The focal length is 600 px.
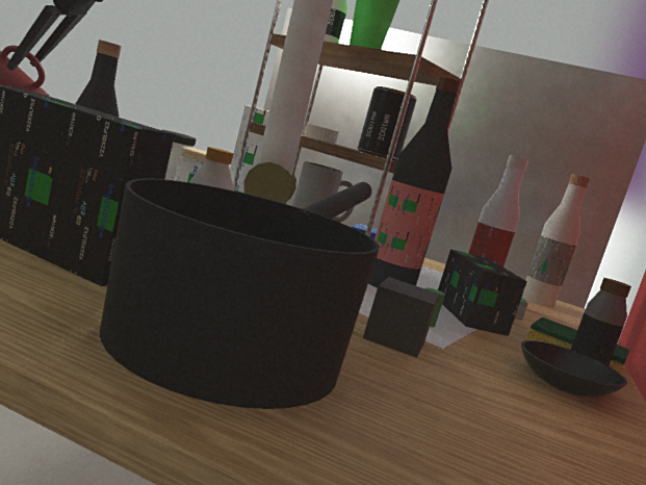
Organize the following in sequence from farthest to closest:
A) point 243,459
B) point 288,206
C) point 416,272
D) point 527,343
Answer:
point 416,272 > point 527,343 > point 288,206 > point 243,459

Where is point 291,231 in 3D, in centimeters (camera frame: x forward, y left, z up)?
(56.1, 3.0, 1.0)

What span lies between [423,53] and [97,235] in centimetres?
107.4

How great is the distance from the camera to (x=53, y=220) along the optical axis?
1.862 feet

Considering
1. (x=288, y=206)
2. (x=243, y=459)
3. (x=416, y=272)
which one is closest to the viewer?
(x=243, y=459)

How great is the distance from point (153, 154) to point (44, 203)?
12.2cm

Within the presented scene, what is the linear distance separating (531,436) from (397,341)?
15.8cm

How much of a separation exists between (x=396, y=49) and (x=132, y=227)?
46.10 inches

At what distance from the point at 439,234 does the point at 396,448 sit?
42.43 inches

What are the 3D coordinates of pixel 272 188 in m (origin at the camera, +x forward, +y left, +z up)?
(0.888, 0.076, 0.080)

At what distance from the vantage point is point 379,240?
844mm

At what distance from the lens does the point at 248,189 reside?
0.89 meters

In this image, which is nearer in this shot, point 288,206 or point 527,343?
point 288,206

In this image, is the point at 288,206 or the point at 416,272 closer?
the point at 288,206

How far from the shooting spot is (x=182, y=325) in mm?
382

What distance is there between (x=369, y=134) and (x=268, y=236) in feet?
1.53

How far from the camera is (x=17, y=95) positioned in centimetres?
57.9

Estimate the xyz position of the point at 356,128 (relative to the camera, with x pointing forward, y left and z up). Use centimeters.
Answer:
(148.5, -8.2, 28.3)

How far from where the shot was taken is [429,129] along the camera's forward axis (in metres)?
0.82

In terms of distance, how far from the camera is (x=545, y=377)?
0.61 metres

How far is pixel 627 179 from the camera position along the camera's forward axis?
1305 mm

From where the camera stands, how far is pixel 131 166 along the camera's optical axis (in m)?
0.53
